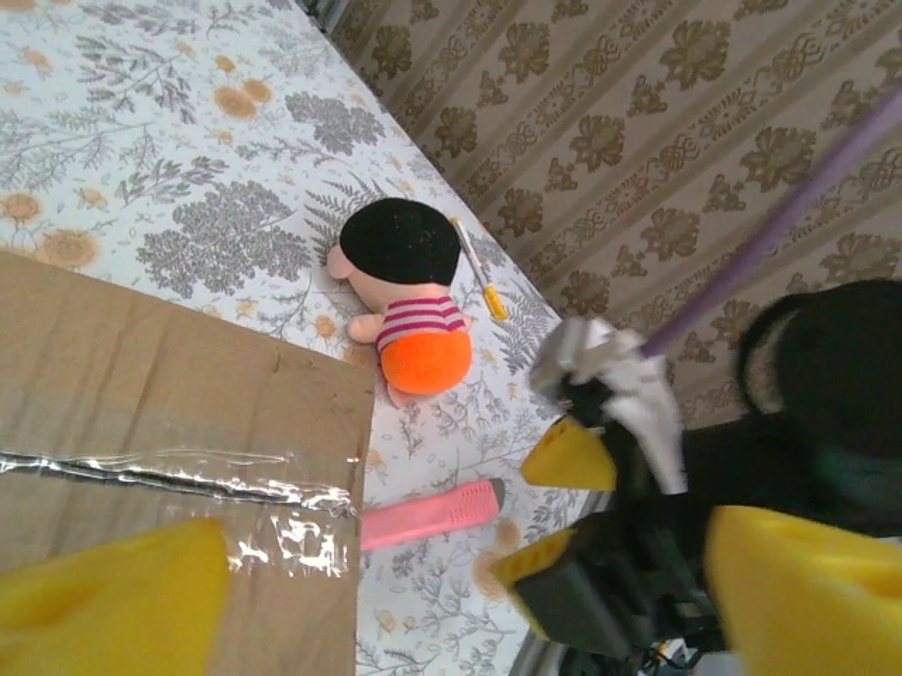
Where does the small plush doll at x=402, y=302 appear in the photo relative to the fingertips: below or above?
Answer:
above
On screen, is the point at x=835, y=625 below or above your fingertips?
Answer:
below
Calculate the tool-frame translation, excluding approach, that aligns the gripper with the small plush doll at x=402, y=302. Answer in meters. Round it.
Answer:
0.05 to the left, 0.10 down
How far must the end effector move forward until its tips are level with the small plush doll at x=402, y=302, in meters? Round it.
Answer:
0.36
